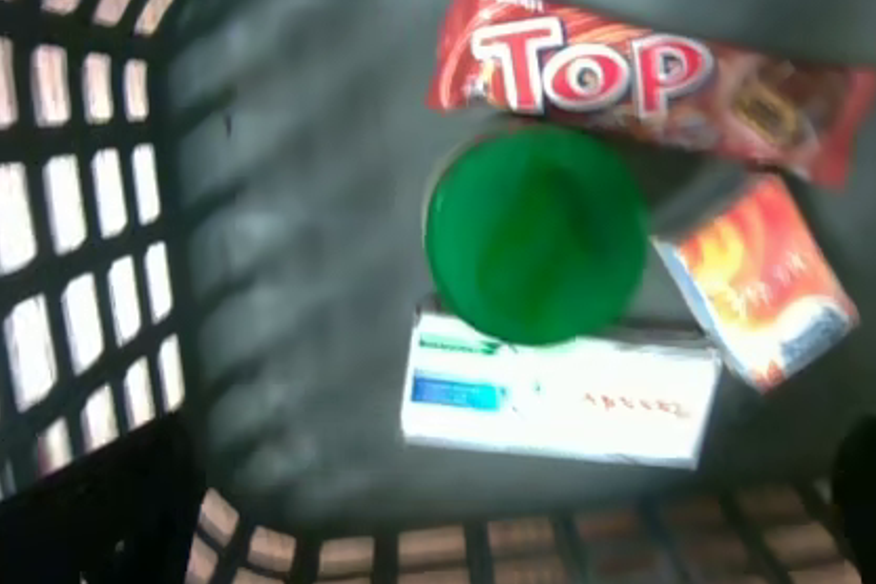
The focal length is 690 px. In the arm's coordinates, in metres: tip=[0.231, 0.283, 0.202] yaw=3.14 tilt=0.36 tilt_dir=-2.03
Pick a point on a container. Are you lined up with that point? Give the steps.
Container: pixel (536, 236)
Going straight down, the gripper lands at: (450, 278)
Offset right in the image ≈ 0.025 m
Offset up in the image ≈ 0.013 m
Image right, in the arm's axes = (cos(yaw), sin(yaw)) = (cos(3.14), sin(3.14)) = (-1.000, 0.002)
Image up, in the arm's axes = (-sin(yaw), cos(yaw)) = (-0.002, -1.000)
Move = offset right × image right + offset up × image up = 0.025 × (-1.000, 0.002) + 0.013 × (-0.002, -1.000) = (-0.025, -0.013) m
New position = tip + move = (0.231, 0.283) + (-0.025, -0.013) = (0.206, 0.270) m
Distance to move = √((-0.025)² + (-0.013)²) = 0.028 m
Lined up (within 0.02 m)? 0.028 ≥ 0.02, so no
